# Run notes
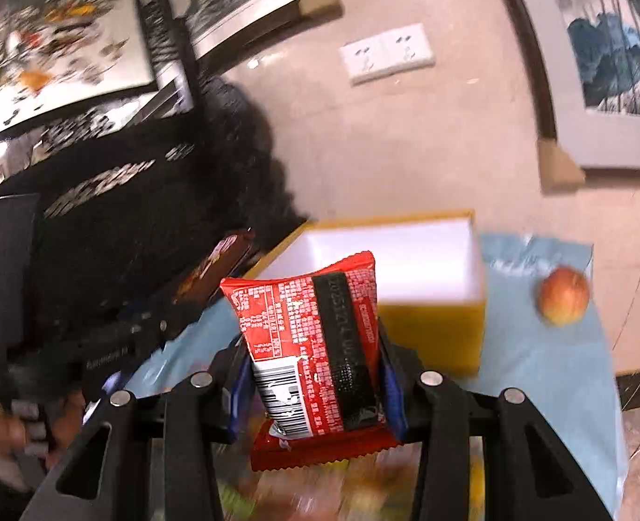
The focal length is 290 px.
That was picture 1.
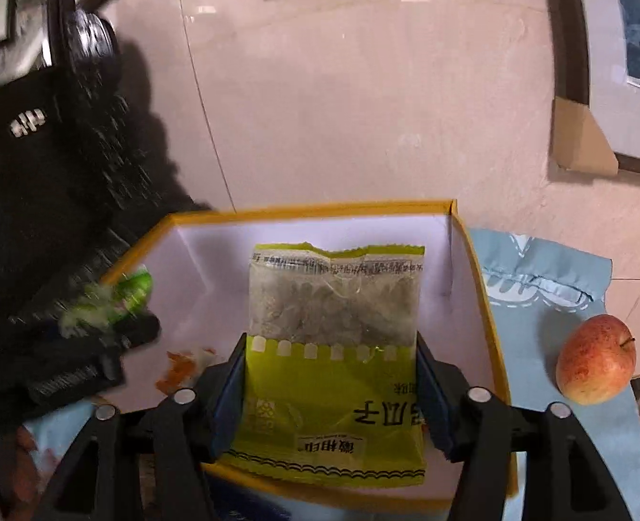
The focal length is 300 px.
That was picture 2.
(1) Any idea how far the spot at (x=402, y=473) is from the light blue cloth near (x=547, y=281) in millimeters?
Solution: about 315 millimetres
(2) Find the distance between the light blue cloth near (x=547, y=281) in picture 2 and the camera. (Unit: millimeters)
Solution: about 273 millimetres
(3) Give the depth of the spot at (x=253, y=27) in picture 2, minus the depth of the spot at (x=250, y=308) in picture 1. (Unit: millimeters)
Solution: 183 millimetres
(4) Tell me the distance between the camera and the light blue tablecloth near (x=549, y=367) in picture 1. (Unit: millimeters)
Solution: about 244 millimetres
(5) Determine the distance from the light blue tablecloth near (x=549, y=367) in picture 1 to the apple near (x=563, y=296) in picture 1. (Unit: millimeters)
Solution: about 89 millimetres
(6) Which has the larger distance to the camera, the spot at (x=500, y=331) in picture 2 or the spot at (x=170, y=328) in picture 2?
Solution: the spot at (x=170, y=328) in picture 2
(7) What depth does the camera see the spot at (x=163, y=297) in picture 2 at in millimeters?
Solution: about 315 millimetres
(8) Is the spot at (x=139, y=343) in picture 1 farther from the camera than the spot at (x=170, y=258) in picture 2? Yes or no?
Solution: no
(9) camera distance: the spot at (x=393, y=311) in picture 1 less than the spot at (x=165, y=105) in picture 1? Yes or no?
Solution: yes
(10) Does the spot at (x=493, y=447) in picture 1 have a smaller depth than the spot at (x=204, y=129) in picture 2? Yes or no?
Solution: yes
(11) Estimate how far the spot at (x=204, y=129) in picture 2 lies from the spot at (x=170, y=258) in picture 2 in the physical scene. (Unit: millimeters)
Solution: about 205 millimetres
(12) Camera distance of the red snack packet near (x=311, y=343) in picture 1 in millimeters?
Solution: about 94 millimetres
